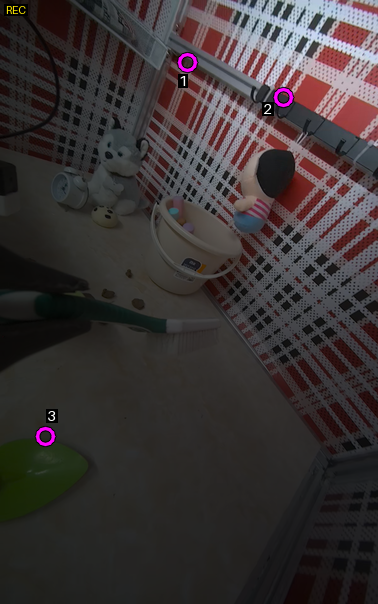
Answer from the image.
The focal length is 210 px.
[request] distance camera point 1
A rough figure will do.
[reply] about 26 in
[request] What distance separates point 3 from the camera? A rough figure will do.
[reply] about 11 in
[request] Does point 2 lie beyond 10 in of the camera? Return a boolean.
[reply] true
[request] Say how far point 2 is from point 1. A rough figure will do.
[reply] about 16 in
